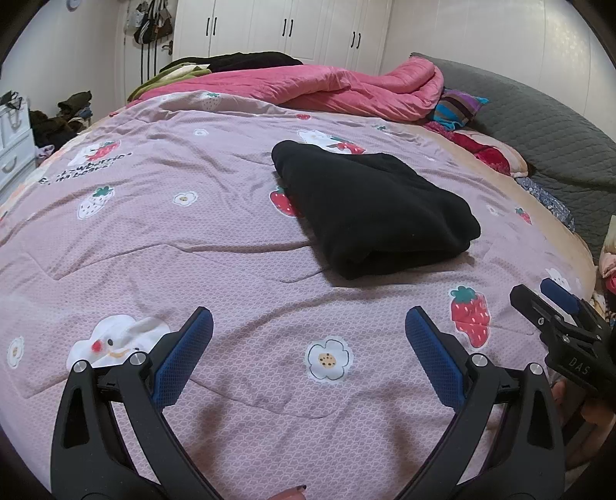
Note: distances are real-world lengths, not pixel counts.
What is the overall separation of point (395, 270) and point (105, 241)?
12.21 inches

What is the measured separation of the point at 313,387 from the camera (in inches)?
5.18

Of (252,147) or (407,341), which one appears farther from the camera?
(252,147)

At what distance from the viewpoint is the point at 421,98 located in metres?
1.12

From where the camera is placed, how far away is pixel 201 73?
31.71 inches

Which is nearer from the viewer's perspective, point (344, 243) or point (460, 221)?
point (344, 243)

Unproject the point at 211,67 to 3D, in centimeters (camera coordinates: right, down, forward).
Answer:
(-45.5, -84.2, 81.9)

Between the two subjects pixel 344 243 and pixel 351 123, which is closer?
pixel 344 243

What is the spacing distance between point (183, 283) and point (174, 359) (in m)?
0.12

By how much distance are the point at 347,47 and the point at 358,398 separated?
10.015 ft

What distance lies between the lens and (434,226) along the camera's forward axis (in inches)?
8.21

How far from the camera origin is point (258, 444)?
96 mm

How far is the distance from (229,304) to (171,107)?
2.038ft

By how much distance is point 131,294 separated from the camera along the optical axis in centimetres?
15.6

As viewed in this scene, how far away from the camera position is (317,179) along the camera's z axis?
0.25m

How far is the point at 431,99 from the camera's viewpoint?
111.9 centimetres

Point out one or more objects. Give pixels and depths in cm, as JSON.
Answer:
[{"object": "soft black fleece garment", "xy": [369, 208], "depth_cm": 19.7}, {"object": "strawberry-print quilt", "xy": [193, 238], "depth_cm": 22.5}]

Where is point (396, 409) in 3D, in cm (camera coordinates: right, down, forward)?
(5.8, 10.9, 12.1)
